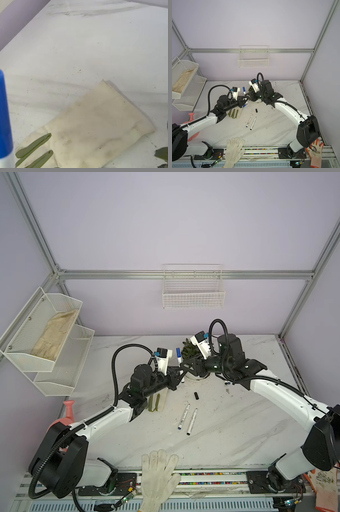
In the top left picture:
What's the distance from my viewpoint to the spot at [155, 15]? around 51.5 centimetres
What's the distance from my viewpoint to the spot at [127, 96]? around 41.6 centimetres
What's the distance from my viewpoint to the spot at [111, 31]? around 52.3 centimetres
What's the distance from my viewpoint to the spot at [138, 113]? around 38.3 centimetres
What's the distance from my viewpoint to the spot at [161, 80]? around 42.1 centimetres
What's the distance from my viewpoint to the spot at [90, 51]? around 50.4 centimetres
